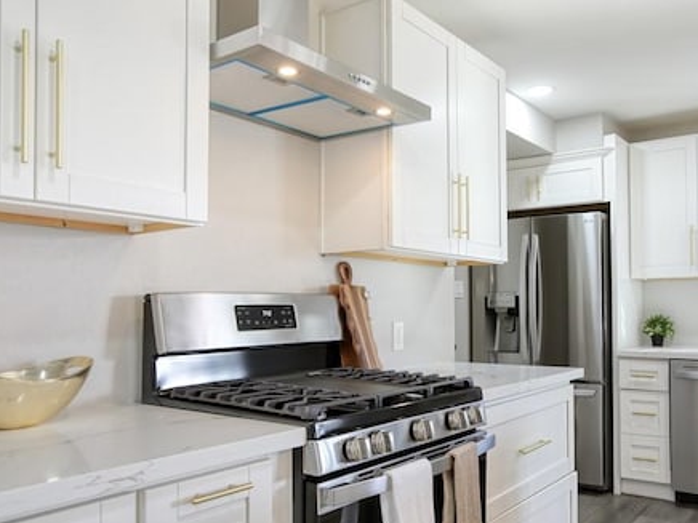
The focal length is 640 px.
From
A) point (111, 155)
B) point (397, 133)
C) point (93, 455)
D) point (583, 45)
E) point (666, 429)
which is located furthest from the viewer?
point (666, 429)

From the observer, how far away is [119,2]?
4.96 ft

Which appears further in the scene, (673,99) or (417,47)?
(673,99)

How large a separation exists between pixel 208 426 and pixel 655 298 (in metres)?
3.98

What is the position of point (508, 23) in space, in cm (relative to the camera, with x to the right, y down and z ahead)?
(73, -109, 296)

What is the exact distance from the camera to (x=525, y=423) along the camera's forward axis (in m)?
2.32

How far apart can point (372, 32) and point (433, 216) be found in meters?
0.71

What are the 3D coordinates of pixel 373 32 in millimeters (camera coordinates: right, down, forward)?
(91, -817, 2333)

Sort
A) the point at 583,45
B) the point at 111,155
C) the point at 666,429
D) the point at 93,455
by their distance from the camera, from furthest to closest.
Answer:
the point at 666,429, the point at 583,45, the point at 111,155, the point at 93,455

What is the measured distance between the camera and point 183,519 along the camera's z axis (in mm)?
1193

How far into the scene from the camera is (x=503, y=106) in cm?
299

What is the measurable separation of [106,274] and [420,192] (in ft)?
3.88

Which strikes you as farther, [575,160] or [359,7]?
[575,160]

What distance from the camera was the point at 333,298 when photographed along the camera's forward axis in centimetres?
239

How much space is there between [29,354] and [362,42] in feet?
5.00

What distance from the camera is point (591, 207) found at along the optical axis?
4.20m

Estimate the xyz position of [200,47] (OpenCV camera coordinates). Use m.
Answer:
(-0.38, -0.55, 1.68)

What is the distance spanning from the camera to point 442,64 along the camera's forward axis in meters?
2.56

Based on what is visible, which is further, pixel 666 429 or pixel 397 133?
pixel 666 429

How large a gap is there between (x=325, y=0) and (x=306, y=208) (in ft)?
2.72

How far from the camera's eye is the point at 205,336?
1.88 meters

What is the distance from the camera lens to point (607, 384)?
4.00 metres

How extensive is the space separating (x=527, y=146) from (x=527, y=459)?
95.9 inches
